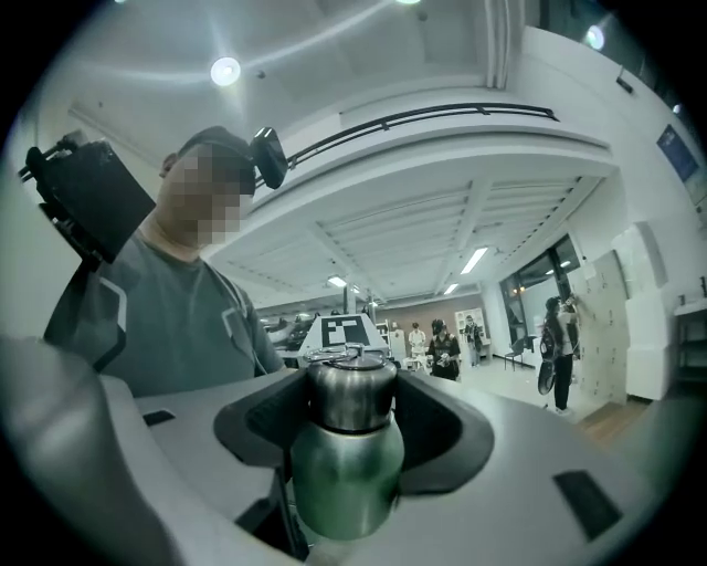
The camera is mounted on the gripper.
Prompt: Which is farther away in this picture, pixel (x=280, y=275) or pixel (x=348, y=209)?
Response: pixel (x=280, y=275)

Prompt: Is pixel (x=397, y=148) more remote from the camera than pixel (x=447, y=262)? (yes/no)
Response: no

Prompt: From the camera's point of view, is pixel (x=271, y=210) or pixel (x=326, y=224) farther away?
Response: pixel (x=326, y=224)

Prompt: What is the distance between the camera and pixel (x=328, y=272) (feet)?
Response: 12

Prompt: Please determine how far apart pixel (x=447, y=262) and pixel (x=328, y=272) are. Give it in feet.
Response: 8

